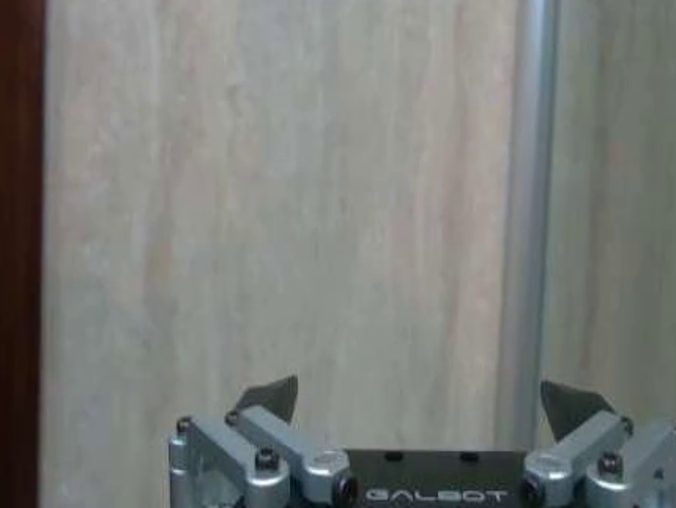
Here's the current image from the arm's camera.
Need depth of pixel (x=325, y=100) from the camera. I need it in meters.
0.507 m
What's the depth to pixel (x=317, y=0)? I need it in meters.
0.496 m
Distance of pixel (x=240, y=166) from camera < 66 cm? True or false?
true
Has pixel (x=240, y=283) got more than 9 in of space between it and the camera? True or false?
true
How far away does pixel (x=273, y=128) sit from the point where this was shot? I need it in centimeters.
49.1 cm
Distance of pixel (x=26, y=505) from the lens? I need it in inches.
17.0 in
